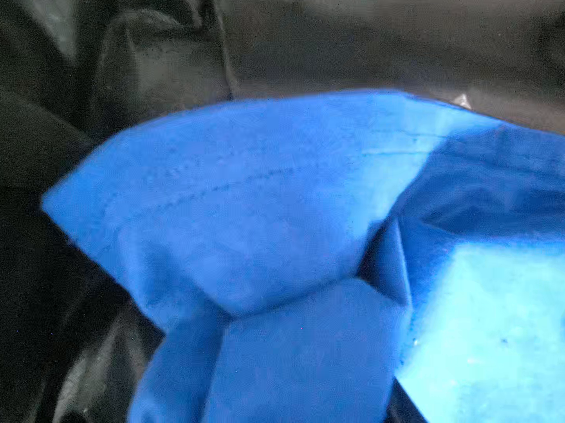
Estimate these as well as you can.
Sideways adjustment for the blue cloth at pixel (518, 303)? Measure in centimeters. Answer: 6.7cm to the right.
